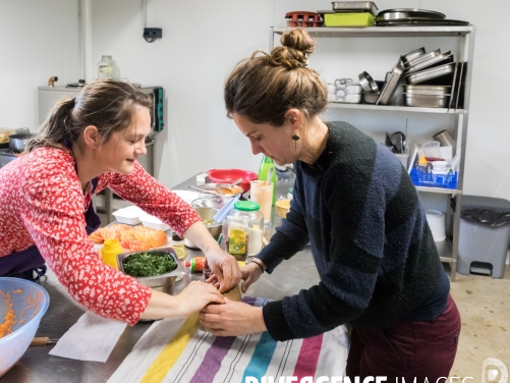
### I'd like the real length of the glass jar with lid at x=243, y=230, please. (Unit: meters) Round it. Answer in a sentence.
The longest measurement of the glass jar with lid at x=243, y=230 is around 0.2 m.

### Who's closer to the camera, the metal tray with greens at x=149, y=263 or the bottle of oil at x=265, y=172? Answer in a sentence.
Between the metal tray with greens at x=149, y=263 and the bottle of oil at x=265, y=172, the one closer to the camera is the metal tray with greens.

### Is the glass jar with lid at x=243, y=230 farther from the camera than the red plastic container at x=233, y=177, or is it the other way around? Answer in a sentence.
When the glass jar with lid at x=243, y=230 and the red plastic container at x=233, y=177 are compared by camera distance, the farther is the red plastic container.

